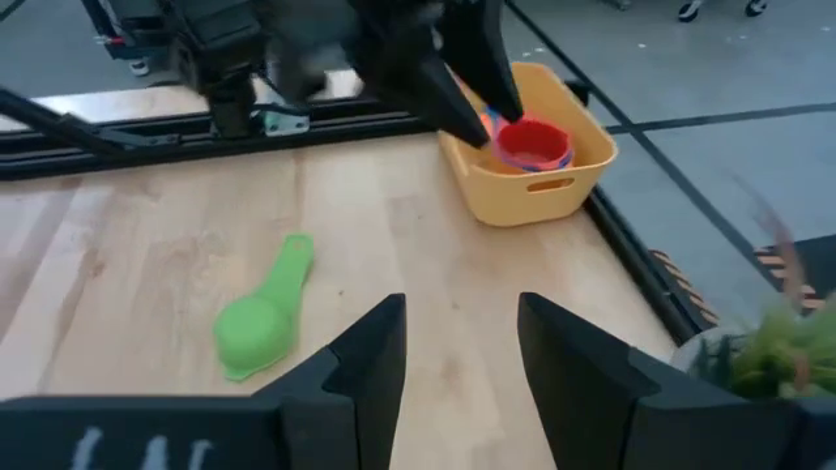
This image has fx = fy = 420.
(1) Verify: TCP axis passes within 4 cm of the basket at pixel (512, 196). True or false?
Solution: False.
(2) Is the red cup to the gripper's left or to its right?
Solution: Right.
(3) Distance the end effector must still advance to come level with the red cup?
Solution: 35.2 cm.
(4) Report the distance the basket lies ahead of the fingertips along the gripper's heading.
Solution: 28.0 cm.
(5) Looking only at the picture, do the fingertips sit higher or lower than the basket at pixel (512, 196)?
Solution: Lower.
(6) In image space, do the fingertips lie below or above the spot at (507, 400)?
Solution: Above.
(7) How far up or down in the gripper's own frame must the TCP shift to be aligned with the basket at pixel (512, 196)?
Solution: Down by 4.4 cm.
